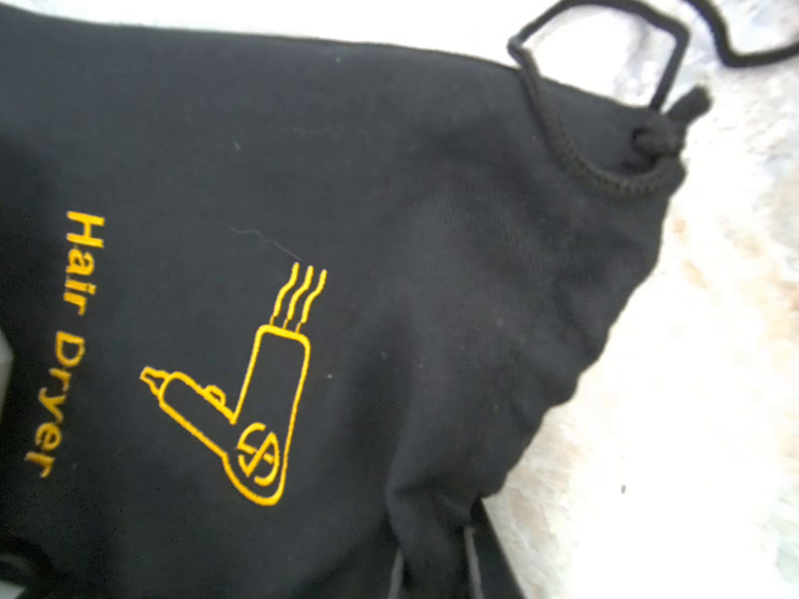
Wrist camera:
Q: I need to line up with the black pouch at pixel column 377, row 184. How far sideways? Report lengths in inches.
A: Looks like 0.7 in left.
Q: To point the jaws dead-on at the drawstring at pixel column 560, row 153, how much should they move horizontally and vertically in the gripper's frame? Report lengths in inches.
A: Move the gripper 1.3 in right and 3.2 in up.
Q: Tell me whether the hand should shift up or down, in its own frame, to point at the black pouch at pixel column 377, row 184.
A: The gripper should go up.
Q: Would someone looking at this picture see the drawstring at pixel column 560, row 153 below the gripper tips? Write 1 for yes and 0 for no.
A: 0.
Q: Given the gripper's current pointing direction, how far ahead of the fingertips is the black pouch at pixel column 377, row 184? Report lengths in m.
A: I'd say 0.044 m.
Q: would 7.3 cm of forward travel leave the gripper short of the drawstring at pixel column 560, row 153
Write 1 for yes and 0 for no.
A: 0
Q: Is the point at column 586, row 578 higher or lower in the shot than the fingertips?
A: In the shot, the point at column 586, row 578 appears lower than the fingertips.
